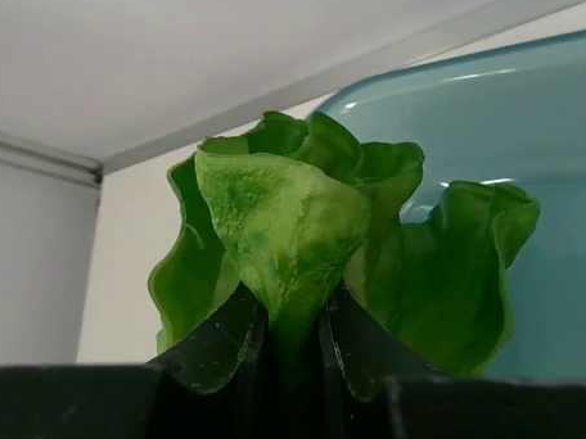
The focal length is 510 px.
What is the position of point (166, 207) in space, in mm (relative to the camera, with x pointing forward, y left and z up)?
(493, 123, 12)

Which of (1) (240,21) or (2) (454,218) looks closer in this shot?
(2) (454,218)

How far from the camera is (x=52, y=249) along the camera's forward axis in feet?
2.018

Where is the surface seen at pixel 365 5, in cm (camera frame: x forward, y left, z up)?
(31.7, -4.7, 13.8)

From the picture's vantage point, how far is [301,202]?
94 millimetres

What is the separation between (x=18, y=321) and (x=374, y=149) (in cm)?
55.9

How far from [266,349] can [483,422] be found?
0.214 feet

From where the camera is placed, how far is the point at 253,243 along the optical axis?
10.0 cm

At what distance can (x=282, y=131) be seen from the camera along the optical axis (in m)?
0.137

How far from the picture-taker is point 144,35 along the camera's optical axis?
1.192 feet

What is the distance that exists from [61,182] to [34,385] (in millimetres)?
659

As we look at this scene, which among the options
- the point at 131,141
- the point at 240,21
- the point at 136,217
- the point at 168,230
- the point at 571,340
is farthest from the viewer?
the point at 131,141

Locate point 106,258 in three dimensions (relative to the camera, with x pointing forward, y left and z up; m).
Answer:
(0.550, 0.201, -0.042)

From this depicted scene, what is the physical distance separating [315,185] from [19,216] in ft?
1.947

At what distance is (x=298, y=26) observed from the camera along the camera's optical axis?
342 millimetres

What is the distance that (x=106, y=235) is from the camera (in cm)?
56.2

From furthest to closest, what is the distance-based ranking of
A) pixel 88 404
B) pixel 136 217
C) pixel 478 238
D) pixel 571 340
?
pixel 136 217
pixel 571 340
pixel 478 238
pixel 88 404

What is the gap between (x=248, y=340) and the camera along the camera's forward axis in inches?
3.47

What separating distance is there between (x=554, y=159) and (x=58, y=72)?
38.5cm

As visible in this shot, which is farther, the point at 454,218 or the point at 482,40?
the point at 482,40

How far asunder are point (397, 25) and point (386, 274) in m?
0.245

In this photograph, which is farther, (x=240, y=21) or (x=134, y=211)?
(x=134, y=211)

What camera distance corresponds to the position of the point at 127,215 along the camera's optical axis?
540 mm
